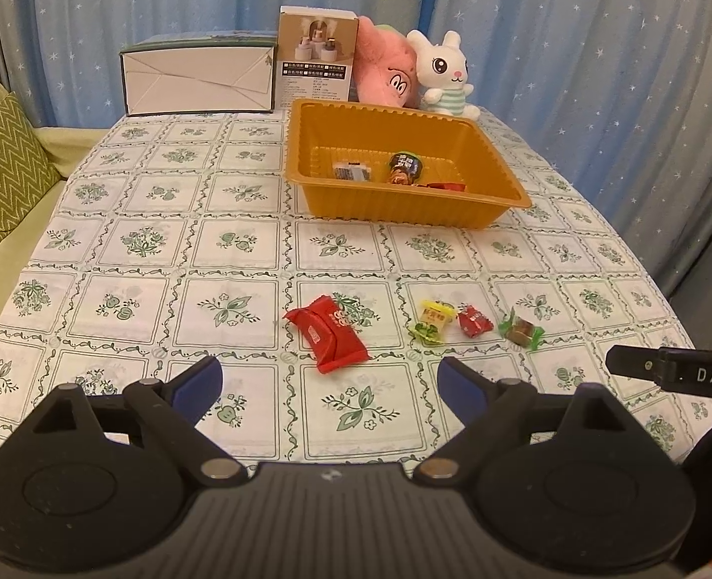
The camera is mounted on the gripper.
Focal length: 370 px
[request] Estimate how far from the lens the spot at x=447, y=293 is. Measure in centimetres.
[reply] About 34.7 cm.
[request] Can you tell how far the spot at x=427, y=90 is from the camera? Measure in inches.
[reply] Its depth is about 23.9 in.
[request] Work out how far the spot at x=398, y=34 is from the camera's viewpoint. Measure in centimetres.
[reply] Approximately 56.5 cm.
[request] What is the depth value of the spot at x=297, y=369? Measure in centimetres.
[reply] I'd say 26.8 cm.
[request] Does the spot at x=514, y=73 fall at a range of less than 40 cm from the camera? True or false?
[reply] False.
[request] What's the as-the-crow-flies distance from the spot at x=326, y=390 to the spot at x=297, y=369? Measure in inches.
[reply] About 1.0 in apart.
